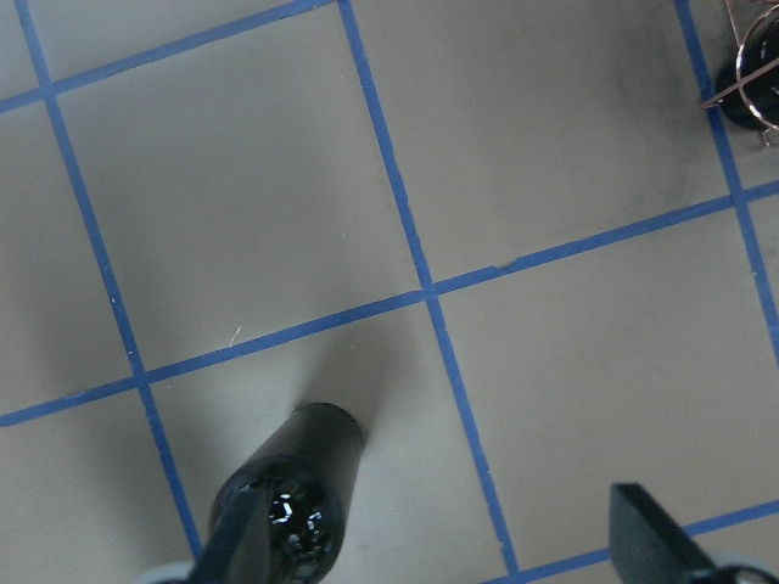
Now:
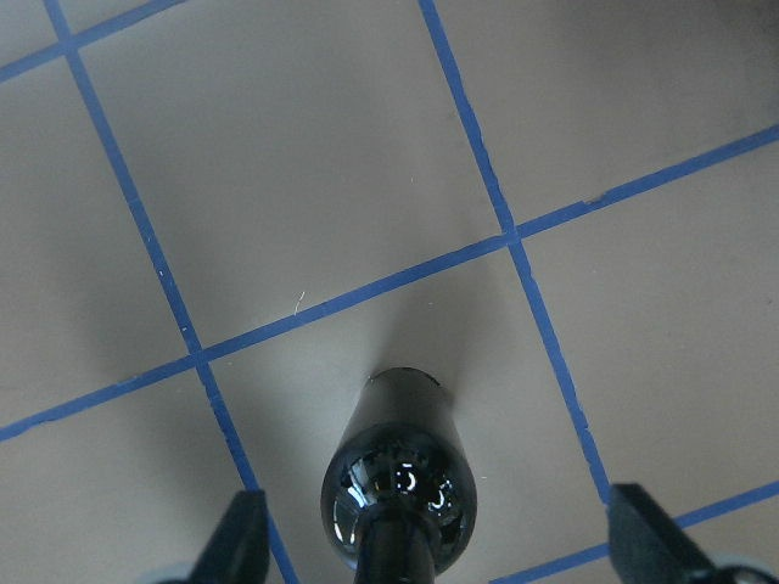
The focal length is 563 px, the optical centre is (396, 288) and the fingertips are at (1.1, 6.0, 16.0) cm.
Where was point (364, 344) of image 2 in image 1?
[290, 379]
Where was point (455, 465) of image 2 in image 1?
[328, 500]
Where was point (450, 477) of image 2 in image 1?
[321, 510]
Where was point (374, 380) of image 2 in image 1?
[296, 412]
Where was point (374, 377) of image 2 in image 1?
[297, 410]
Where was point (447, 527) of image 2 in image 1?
[310, 550]
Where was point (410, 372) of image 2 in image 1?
[329, 408]
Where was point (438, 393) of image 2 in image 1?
[349, 430]
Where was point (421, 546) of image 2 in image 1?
[277, 568]
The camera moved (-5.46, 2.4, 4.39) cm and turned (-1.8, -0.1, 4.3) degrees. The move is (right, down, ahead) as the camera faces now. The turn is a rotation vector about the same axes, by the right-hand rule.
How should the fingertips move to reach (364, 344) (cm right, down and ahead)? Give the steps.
In image 1: (290, 379)
Lens distortion: small
Without the rotation = (290, 379) rotated by (1.8, 0.1, -4.3) degrees = (298, 369)
Disparity in x = 298 - 364 = -66 px
Pixels from centre = 298 - 396 = -98 px
Depth = (focal length * move right - pixels from centre * move ahead) / disparity = (563 * (-5.46) - (-98) * 4.39) / (-66) = (-3073.98 - (-430.22)) / (-66) = -2643.76 / (-66) = 40.1 cm
Right of the camera = (x - centre x) * depth / focal length = (364 - 396) * 40.1 / 563 = -2.3 cm
Down from the camera = (y - centre y) * depth / focal length = (344 - 288) * 40.1 / 563 = 4.0 cm
From the fingertips = (right, down, depth) - fingertips = (-2.3, 4.0, 40.1) - (1.1, 6.0, 16.0) = (-3.4, -2.0, 24.1) cm
Would the fingertips close on that exact spot? no
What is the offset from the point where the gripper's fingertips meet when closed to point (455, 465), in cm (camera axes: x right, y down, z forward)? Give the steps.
In image 1: (328, 500)
Lens distortion: small
Without the rotation = (328, 500) rotated by (1.8, 0.1, -4.3) degrees = (345, 484)
Disparity in x = 345 - 455 = -110 px
Pixels from centre = 345 - 396 = -51 px
Depth = (focal length * move right - pixels from centre * move ahead) / disparity = (563 * (-5.46) - (-51) * 4.39) / (-110) = (-3073.98 - (-223.89)) / (-110) = -2850.09 / (-110) = 25.9 cm
Right of the camera = (x - centre x) * depth / focal length = (455 - 396) * 25.9 / 563 = 2.7 cm
Down from the camera = (y - centre y) * depth / focal length = (465 - 288) * 25.9 / 563 = 8.1 cm
From the fingertips = (right, down, depth) - fingertips = (2.7, 8.1, 25.9) - (1.1, 6.0, 16.0) = (1.6, 2.1, 9.9) cm
Would the fingertips close on that exact spot? no
